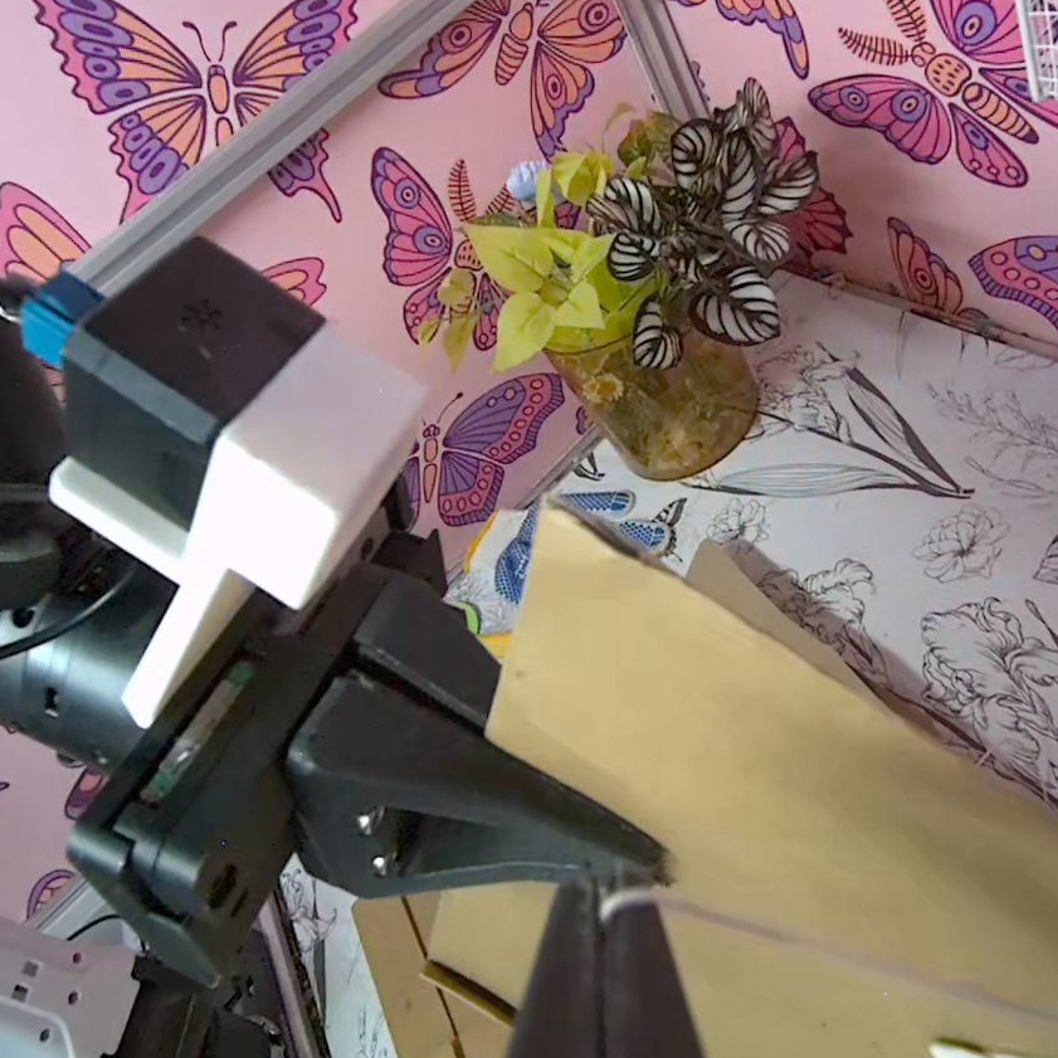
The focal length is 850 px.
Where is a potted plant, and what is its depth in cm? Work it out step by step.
Position in the image: (633, 282)
Edge pixels: (546, 163), (775, 336)
Span in the image = √((775 − 546)² + (336 − 163)²) = 287 px
Real span ≈ 21.1 cm
Distance = focal length × real span / span in the image = 850 × 21.1 / 287 = 62.5 cm
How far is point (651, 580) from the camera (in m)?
0.117
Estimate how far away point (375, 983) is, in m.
0.590
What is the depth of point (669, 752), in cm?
14.6
